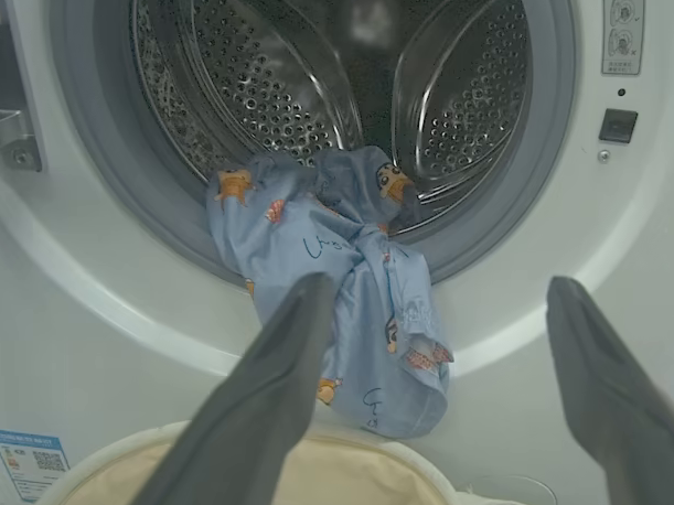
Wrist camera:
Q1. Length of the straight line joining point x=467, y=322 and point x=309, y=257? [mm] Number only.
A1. 136

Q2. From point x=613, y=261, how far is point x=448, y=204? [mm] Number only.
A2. 136

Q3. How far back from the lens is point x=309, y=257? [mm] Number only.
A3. 407

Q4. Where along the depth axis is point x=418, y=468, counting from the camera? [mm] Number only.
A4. 436

